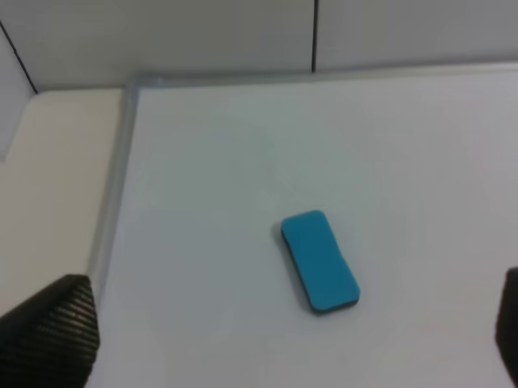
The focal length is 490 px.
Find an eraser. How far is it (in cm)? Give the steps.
Pixel: (319, 261)
Edge pixels: (296, 270), (340, 252)
Size in pixels = √((340 − 296)² + (270 − 252)²) = 48 px
True size ≈ 4.8 cm
Depth = focal length × true size ÷ size in pixels = 490 × 4.8 ÷ 48 = 49.0 cm
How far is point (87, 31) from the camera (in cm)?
62.9
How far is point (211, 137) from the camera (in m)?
0.619
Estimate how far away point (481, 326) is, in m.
0.448
